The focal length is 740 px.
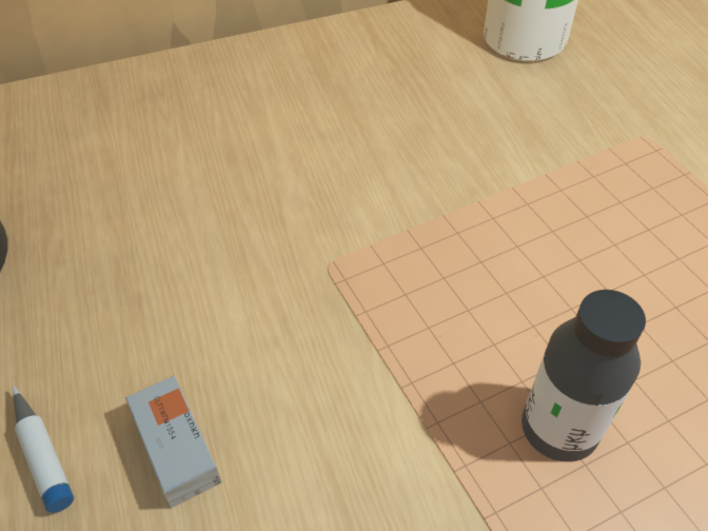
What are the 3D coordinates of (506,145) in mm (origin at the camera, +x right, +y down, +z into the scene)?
(121, -95, 596)

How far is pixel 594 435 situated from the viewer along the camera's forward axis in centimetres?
40.5

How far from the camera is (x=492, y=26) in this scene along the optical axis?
0.654 meters

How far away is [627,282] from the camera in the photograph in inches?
20.04

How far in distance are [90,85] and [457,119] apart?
325 mm

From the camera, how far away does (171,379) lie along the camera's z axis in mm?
438

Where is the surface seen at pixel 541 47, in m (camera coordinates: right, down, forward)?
(0.161, -0.187, 0.646)

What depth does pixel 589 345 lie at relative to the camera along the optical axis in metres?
0.354

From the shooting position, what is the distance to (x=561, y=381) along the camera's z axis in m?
0.376

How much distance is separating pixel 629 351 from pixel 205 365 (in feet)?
0.832

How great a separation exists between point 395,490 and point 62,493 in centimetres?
18.5

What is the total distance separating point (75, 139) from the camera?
60.6cm

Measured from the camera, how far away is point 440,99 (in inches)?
24.91

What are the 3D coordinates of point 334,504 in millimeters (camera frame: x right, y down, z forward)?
(-11, 134, 415)

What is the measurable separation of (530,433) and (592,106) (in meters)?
0.315

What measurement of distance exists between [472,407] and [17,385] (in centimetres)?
28.6

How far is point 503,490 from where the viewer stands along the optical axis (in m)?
0.419
